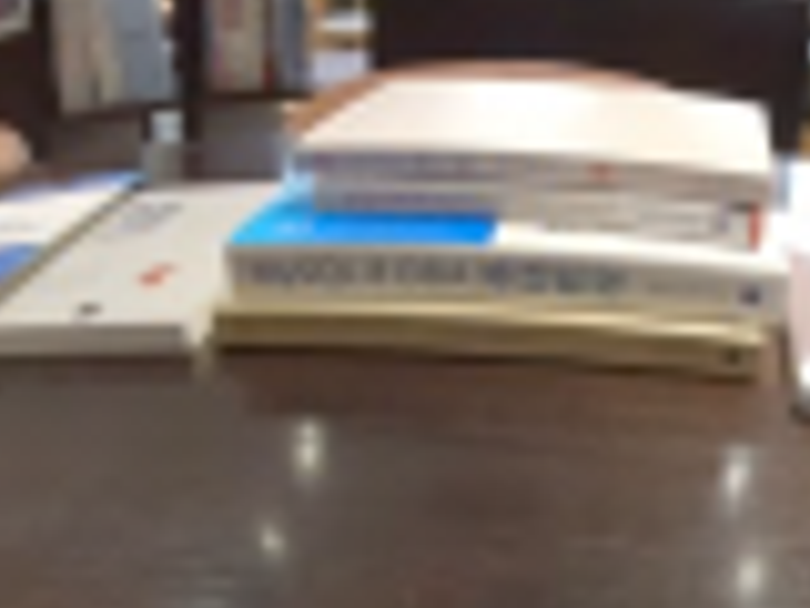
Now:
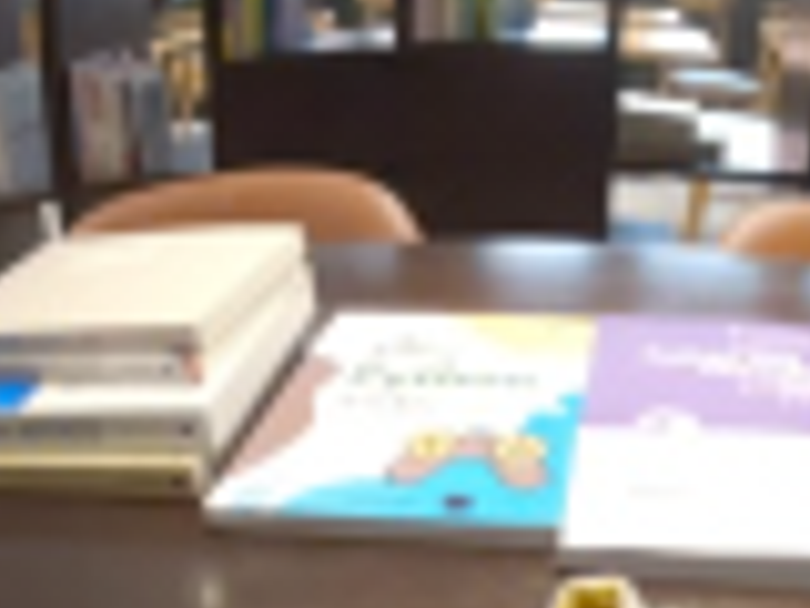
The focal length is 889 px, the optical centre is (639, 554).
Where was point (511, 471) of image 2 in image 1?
out of view
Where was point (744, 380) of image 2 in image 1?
out of view
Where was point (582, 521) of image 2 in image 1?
out of view
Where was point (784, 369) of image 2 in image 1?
out of view
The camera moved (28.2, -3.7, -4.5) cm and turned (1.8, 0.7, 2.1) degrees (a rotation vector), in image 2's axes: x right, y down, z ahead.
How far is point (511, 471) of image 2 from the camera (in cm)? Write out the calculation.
Match in image 1: out of view, so can't triangulate
Depth by eye ≈ 45.0 cm
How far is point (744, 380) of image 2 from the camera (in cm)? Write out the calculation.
Match in image 1: out of view, so can't triangulate
Depth by eye ≈ 54.0 cm
